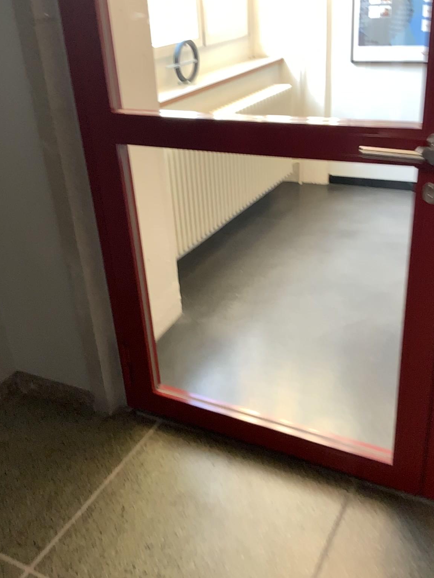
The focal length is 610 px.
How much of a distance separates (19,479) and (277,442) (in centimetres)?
86

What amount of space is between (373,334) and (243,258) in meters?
1.01

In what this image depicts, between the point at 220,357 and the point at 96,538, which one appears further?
the point at 220,357

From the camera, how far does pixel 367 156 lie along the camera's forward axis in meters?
1.39

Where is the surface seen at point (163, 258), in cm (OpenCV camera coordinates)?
(-23, -13, 268)

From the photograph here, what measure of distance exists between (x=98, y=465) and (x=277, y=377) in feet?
2.51

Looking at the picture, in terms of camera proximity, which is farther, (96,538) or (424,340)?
(96,538)

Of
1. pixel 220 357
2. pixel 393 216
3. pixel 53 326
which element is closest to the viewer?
pixel 53 326

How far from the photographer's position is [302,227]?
374cm

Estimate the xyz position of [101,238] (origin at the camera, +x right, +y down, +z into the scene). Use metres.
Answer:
(-0.37, -0.16, 1.96)

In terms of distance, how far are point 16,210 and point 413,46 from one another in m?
2.82

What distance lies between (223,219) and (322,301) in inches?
33.3

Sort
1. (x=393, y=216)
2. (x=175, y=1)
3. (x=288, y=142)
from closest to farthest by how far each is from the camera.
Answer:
1. (x=288, y=142)
2. (x=175, y=1)
3. (x=393, y=216)

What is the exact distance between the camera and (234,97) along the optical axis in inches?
146

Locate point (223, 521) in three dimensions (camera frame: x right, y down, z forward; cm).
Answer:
(2, 69, 180)

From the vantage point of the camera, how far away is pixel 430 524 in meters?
1.73

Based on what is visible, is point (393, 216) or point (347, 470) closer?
point (347, 470)

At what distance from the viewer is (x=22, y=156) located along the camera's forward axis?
1926 mm

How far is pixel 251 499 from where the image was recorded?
187 centimetres

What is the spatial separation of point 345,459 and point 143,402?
2.48 feet

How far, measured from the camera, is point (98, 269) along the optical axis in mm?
2008

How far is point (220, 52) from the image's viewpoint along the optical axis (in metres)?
3.90

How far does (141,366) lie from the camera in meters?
2.16
